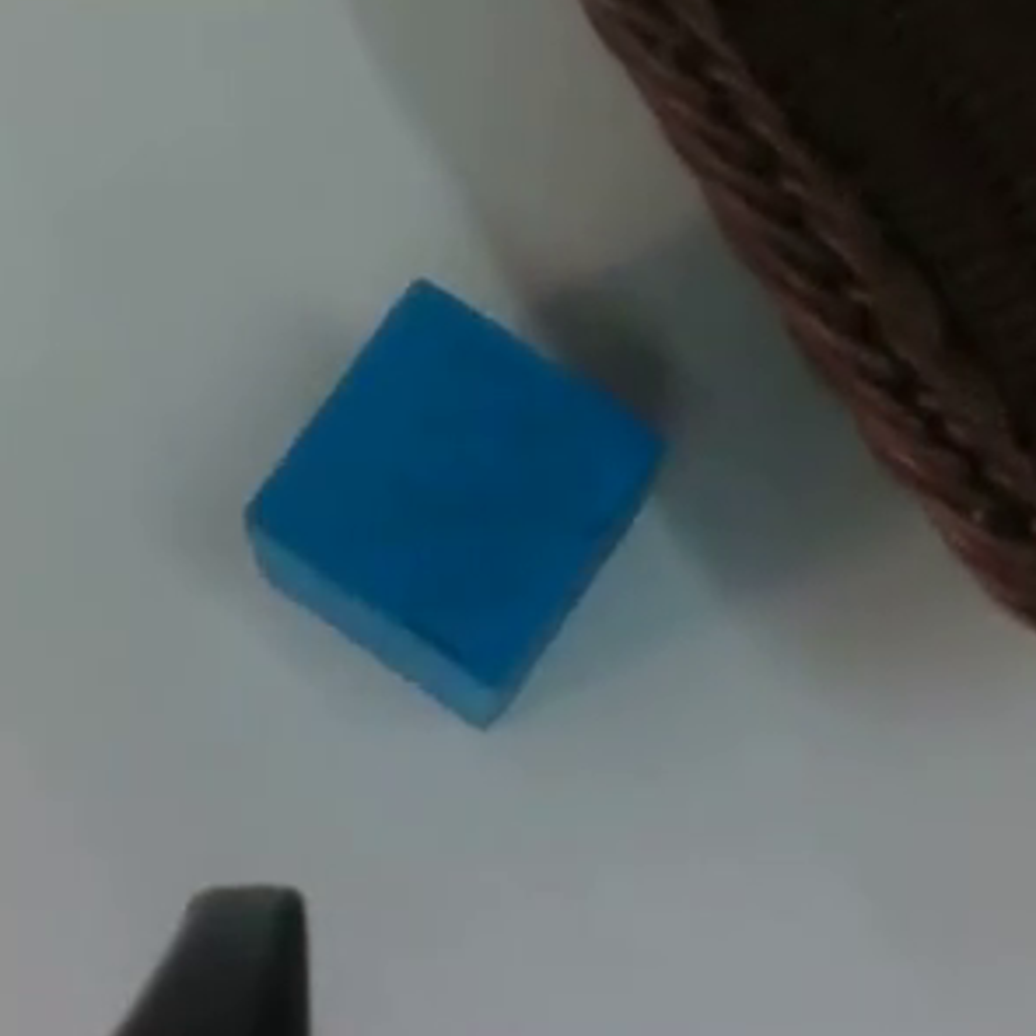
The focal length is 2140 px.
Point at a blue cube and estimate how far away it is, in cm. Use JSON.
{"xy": [460, 491], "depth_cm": 33.2}
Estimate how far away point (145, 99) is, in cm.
40.7
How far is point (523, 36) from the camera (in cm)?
40.7
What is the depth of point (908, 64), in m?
0.38
